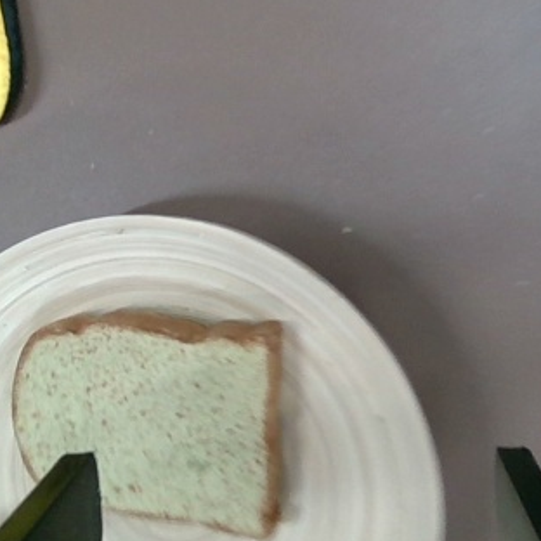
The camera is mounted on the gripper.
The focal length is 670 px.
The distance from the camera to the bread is 14 in.
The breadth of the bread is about 6 in.
